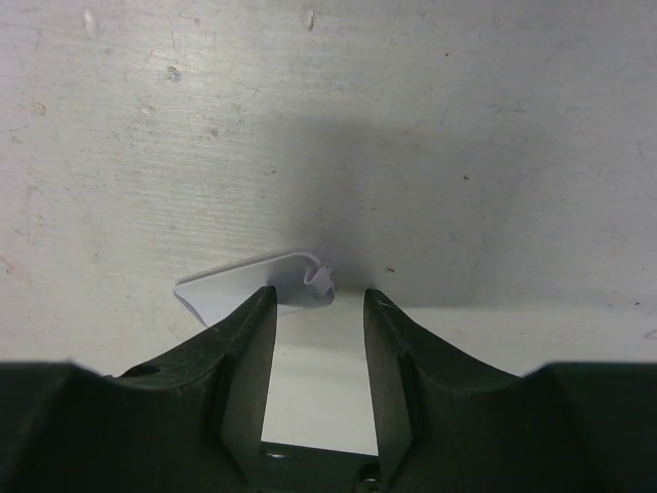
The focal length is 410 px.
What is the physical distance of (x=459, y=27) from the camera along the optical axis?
9.0 centimetres

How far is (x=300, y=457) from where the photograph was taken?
0.247 m

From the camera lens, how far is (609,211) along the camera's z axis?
0.116m

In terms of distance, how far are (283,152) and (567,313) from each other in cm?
11.6

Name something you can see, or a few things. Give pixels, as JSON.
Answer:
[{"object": "thin white plastic cover", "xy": [241, 291]}]

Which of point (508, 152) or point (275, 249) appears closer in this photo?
point (508, 152)

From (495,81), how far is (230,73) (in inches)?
2.57

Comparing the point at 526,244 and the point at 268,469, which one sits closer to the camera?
the point at 526,244

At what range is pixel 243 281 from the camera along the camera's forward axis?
0.148 m

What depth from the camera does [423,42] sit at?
9.3 cm

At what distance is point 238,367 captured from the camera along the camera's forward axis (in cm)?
8.4

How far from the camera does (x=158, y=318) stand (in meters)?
0.170

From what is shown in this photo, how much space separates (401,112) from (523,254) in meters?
0.063

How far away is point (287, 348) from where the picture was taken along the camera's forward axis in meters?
0.174

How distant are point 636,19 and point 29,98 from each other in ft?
0.497

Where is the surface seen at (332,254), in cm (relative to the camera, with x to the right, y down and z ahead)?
(0.2, 0.3, 13.7)

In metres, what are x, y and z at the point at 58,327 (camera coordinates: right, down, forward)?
(-0.122, 0.037, 0.181)

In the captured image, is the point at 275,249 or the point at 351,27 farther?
the point at 275,249
